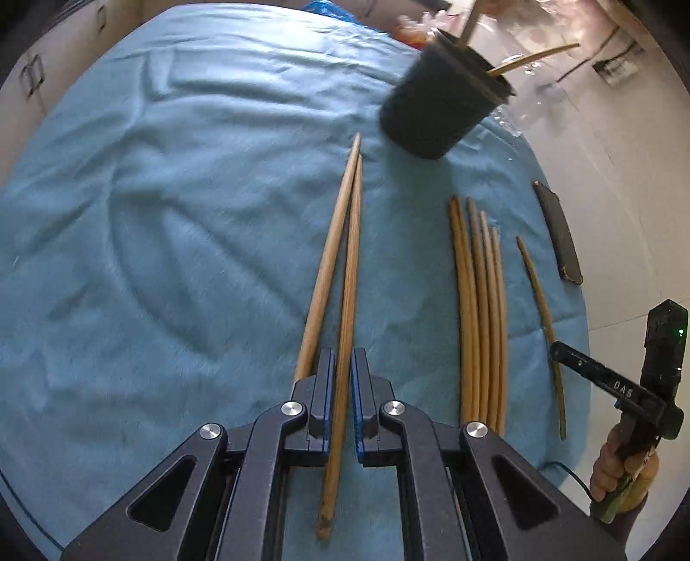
does point (442, 104) sit further than 30cm away from the lens
Reply YES or NO. NO
I'd like the distance from the camera to point (333, 257). Use centimetres. 14.4cm
Which object, point (214, 118) or point (231, 388), has more distance to the camera? point (214, 118)
Quick sanity check: point (511, 314) more than 13cm out from the camera? Reply YES or NO. YES
